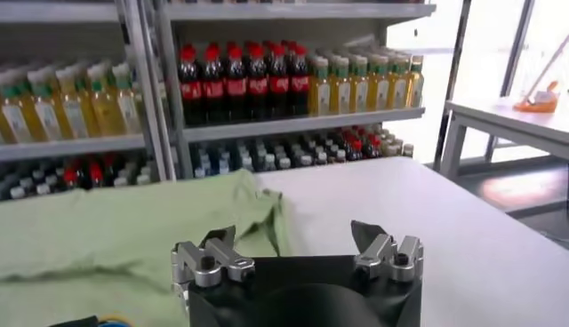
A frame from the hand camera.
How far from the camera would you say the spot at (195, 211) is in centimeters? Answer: 38.0 centimetres.
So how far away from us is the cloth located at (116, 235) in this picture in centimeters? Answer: 33.5 centimetres.
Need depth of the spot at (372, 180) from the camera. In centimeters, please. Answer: 45.3 centimetres.
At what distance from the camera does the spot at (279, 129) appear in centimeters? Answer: 100.4 centimetres.
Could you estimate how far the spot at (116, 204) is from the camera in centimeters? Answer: 39.5 centimetres.
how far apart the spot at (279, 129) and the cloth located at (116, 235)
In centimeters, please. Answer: 72.2 centimetres.
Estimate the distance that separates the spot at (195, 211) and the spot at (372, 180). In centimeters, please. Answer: 26.5 centimetres.
